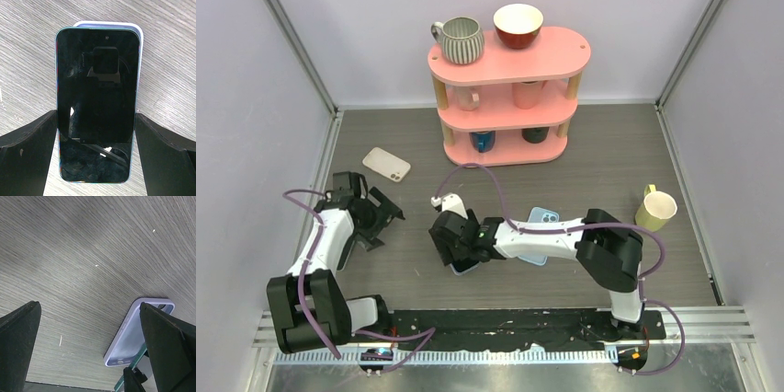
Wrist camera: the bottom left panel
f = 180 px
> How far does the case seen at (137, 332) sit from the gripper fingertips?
~18.8 centimeters
